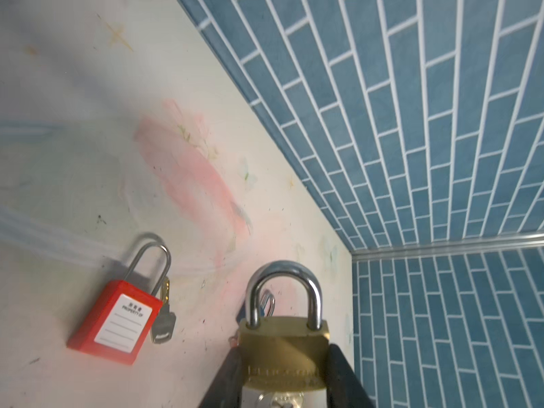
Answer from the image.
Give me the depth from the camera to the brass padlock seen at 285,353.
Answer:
Roughly 8.3 cm.
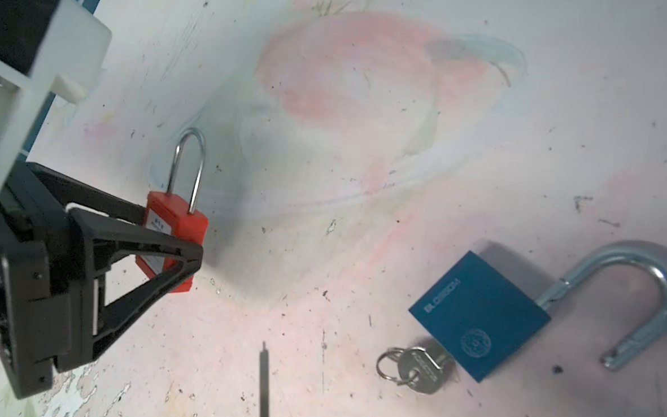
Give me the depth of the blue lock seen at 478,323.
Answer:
Roughly 15.8 cm.
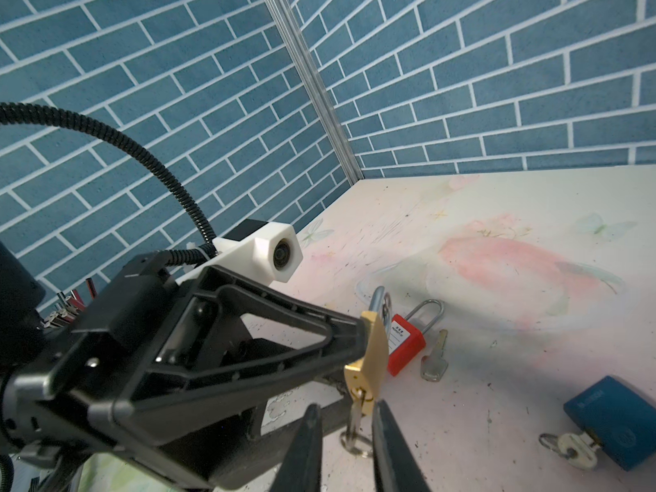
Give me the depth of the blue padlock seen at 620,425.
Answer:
Roughly 14.7 cm.
